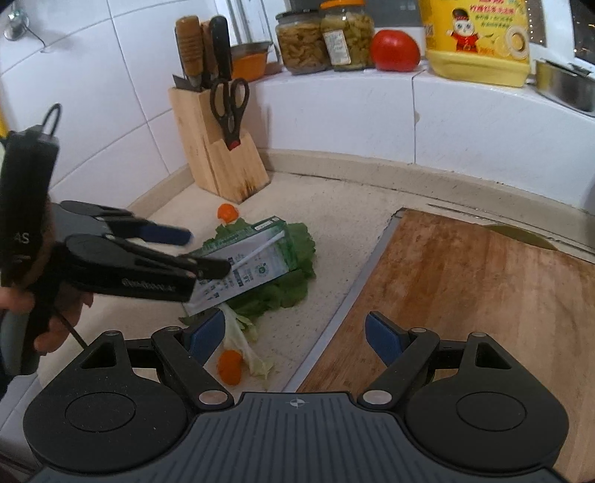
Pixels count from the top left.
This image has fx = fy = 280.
<question>Report the depth value at the lettuce leaf seen at 293,288. Use inches. Leave out the unit.</question>
<answer>11.5</answer>
<question>I need to know which of the spot at pixel 371,191 and the spot at pixel 301,340 is farther from the camera.</question>
<answer>spot at pixel 371,191</answer>
<question>Please give distance of the lettuce leaf seen at 293,288 from the cutting board seen at 483,297. Use inches. Leave out the unit.</question>
<answer>7.5</answer>
<question>what is distance of the cutting board seen at 483,297 to the camera
Use inches. Leave out the unit.</question>
<answer>8.1</answer>
